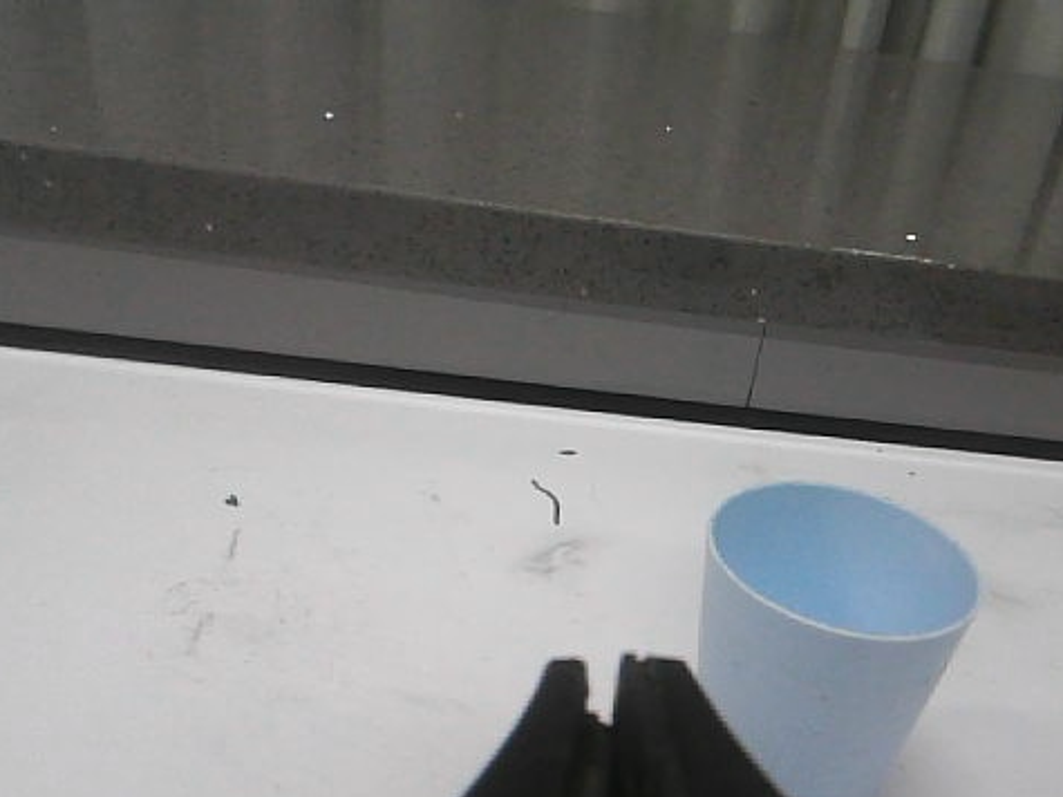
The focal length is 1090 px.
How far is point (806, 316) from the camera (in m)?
0.520
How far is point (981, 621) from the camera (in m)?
0.432
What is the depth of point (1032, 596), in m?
0.452
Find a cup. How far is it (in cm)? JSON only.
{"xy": [840, 598], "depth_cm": 34.8}
